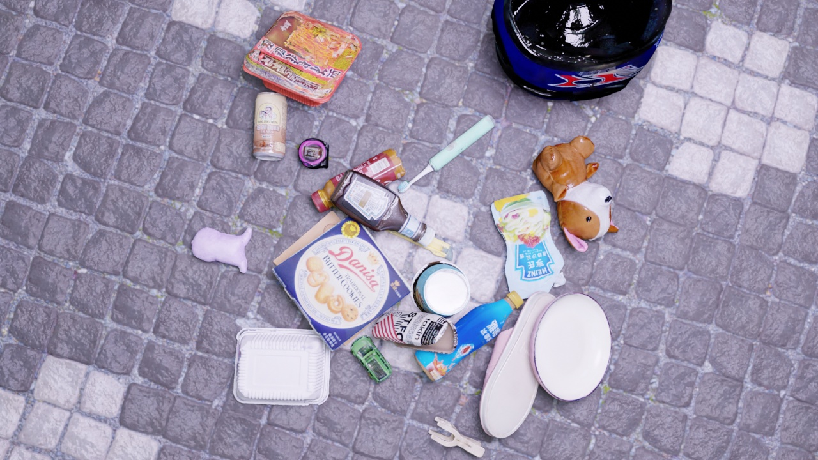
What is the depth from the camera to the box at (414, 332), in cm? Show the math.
Edges: (372, 327), (457, 339)
Physical size parallel to the image plane ≈ 14.9 cm
Size in pixels = sqrt((457 - 372)^2 + (339 - 327)^2) = 86 px
Focal length ≈ 590 px
Depth = focal length * physical size / size in pixels = 590 * 14.9 / 86 = 102.2 cm
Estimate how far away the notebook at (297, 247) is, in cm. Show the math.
Edges: (293, 242), (368, 331)
Physical size parallel to the image plane ≈ 21.6 cm
Size in pixels = sqrt((368 - 293)^2 + (331 - 242)^2) = 116 px
Depth = focal length * physical size / size in pixels = 590 * 21.6 / 116 = 109.9 cm
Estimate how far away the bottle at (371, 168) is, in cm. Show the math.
Edges: (314, 204), (400, 160)
Physical size parallel to the image plane ≈ 17.9 cm
Size in pixels = sqrt((400 - 314)^2 + (204 - 160)^2) = 97 px
Depth = focal length * physical size / size in pixels = 590 * 17.9 / 97 = 108.9 cm
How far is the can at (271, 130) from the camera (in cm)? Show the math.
Edges: (271, 91), (268, 160)
Physical size parallel to the image plane ≈ 12.7 cm
Size in pixels = sqrt((271 - 268)^2 + (160 - 91)^2) = 69 px
Depth = focal length * physical size / size in pixels = 590 * 12.7 / 69 = 108.6 cm
